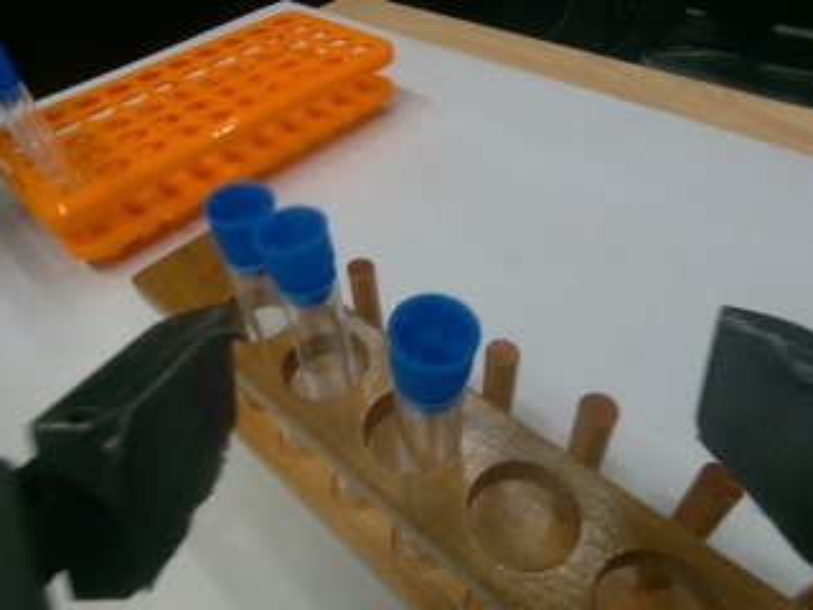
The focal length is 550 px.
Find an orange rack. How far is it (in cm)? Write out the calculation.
Pixel: (227, 108)
Edges: (26, 204), (390, 53)
Apparent size = sqrt((390 - 26)**2 + (204 - 53)**2) = 394 px
True size ~ 23.5 cm
Distance = focal length * true size / apparent size = 550 * 23.5 / 394 = 32.8 cm
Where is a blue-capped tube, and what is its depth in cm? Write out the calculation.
Pixel: (433, 321)
Edges: (395, 383), (466, 383)
Apparent size = 466 - 395 = 71 px
True size ~ 1.3 cm
Distance = focal length * true size / apparent size = 550 * 1.3 / 71 = 10.1 cm
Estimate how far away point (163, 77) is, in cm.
36.8
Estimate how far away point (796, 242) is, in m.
0.279
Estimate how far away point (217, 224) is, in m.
0.122
